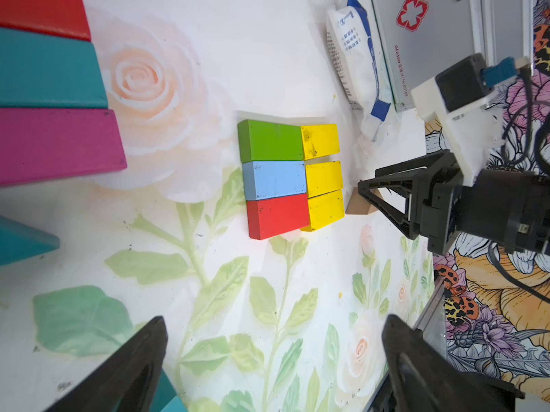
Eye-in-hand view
measured depth of the surface at 17,48	0.096 m
nearest pick (the surface at 404,315, the surface at 380,144)	The surface at 380,144
lens-to-surface at 344,232 distance	0.291 m
the surface at 513,320 camera depth	0.525 m
